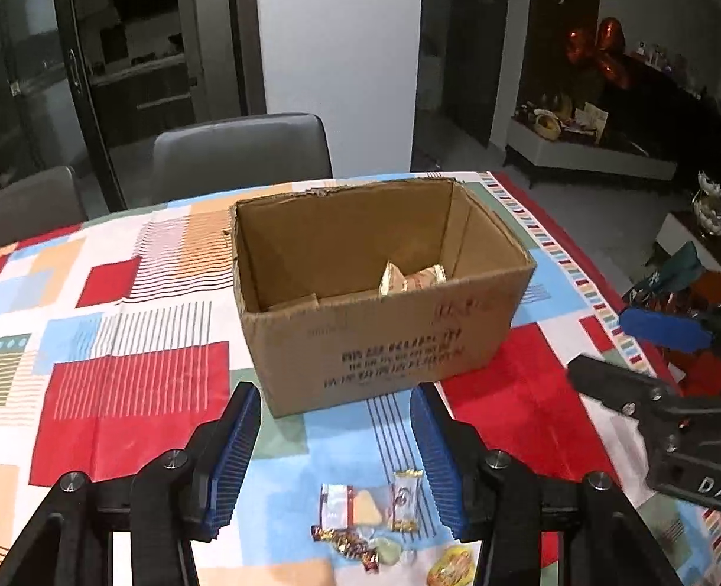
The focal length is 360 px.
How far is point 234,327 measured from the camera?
1.336ft

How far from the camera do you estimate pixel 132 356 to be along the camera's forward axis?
0.367 m

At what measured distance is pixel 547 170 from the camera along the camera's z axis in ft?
7.751

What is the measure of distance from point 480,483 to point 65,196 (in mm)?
860

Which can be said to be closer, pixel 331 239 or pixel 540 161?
pixel 331 239

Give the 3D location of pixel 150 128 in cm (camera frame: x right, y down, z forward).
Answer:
(-188.7, -152.9, 267.8)

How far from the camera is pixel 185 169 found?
64.8 cm

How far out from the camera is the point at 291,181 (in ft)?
2.269

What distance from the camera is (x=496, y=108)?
2433mm

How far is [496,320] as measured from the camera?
305 mm

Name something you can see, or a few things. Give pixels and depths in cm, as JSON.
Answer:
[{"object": "patchwork cloth", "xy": [132, 399], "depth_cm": 32.8}, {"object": "dark red candy", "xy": [348, 543], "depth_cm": 23.4}, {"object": "small white packet", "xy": [406, 498], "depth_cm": 27.0}, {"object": "open cardboard box", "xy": [387, 345], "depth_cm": 28.2}, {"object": "yellow candy", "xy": [451, 570], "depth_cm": 21.8}]

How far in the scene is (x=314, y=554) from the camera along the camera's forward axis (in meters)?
0.240

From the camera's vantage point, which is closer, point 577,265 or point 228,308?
point 228,308

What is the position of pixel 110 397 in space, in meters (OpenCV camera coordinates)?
(-0.278, 0.117, 0.325)

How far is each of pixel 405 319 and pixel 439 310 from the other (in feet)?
0.090

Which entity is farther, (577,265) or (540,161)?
(540,161)

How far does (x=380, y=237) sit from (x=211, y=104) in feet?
4.511

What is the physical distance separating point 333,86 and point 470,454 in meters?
1.402
